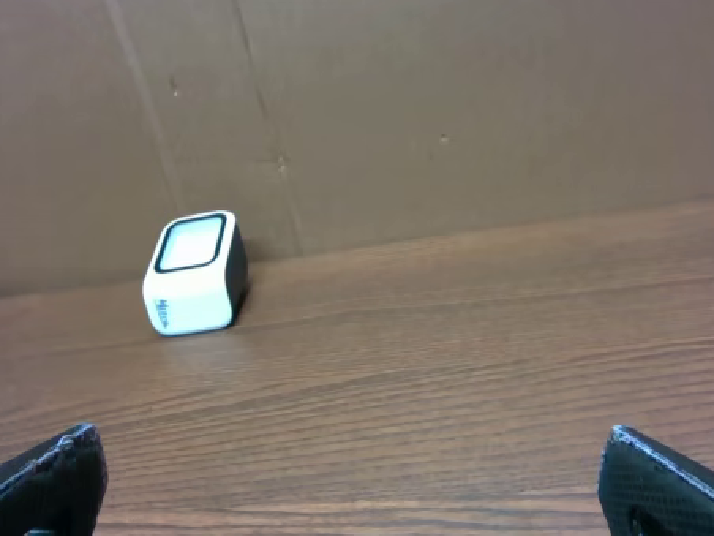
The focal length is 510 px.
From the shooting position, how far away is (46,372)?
52.2 cm

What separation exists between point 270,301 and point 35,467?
492 mm

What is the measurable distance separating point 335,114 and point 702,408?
44.2 centimetres

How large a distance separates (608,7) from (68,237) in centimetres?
70.9

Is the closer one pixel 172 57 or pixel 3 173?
pixel 172 57

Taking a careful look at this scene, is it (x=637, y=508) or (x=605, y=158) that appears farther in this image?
(x=605, y=158)

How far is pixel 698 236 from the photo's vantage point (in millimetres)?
507

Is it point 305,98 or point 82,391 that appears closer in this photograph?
point 82,391

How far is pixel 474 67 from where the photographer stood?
54.4 cm

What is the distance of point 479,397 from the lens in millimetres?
368

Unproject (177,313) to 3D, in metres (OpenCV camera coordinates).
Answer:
(-0.183, 0.047, 0.522)

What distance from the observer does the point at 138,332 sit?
55.7 centimetres

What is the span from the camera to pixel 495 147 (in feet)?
1.90

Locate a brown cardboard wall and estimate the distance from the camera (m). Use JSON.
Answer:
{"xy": [482, 92], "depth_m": 0.555}

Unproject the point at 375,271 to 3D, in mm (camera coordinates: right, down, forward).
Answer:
(20, 4, 578)

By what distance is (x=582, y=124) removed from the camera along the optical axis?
558 millimetres

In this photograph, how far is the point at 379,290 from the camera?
0.54 meters

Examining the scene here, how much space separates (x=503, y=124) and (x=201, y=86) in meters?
0.34
